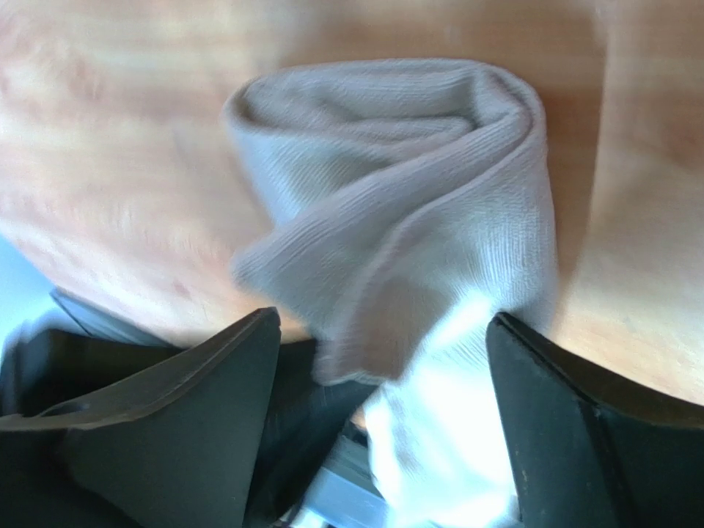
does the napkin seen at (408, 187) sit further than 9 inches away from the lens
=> No
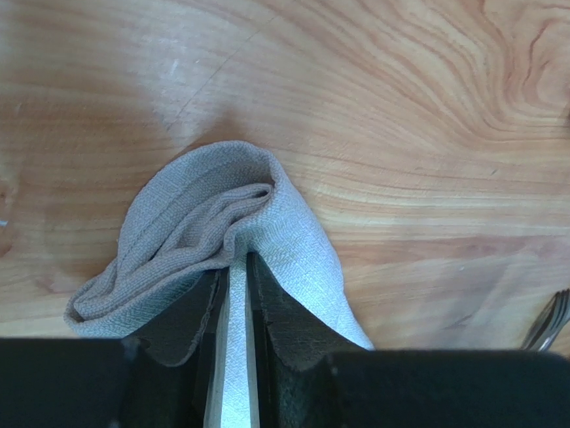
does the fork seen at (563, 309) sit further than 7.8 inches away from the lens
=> Yes
